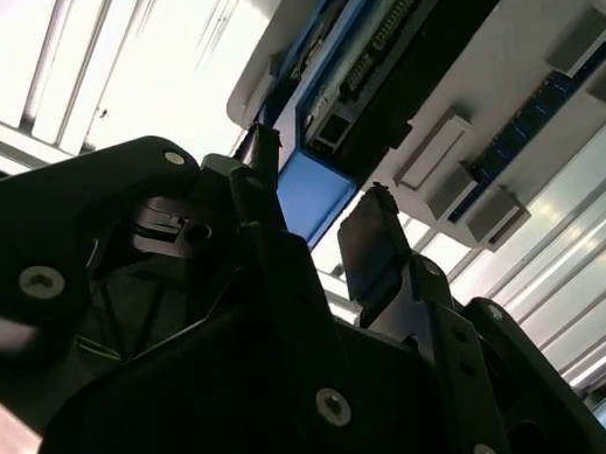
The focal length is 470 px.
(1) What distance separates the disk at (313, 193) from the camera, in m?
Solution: 0.139m
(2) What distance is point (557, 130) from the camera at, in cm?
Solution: 29.3cm
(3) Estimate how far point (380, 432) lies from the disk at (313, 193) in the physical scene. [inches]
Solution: 3.1in
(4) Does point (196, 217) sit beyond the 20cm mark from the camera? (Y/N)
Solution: N
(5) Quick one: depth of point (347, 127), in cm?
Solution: 13.2cm
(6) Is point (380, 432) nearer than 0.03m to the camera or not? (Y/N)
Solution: N
